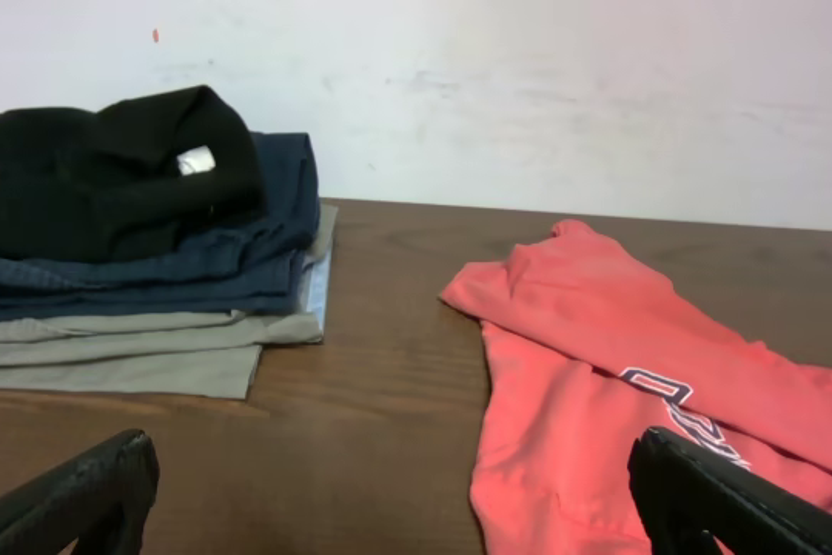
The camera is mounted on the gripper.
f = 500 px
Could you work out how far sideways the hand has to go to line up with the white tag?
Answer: 168 mm to the left
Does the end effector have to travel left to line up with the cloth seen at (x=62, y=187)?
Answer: Yes
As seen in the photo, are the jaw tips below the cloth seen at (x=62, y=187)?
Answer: Yes
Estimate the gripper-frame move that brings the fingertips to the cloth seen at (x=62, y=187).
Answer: 245 mm to the left / 28 mm down / 284 mm forward
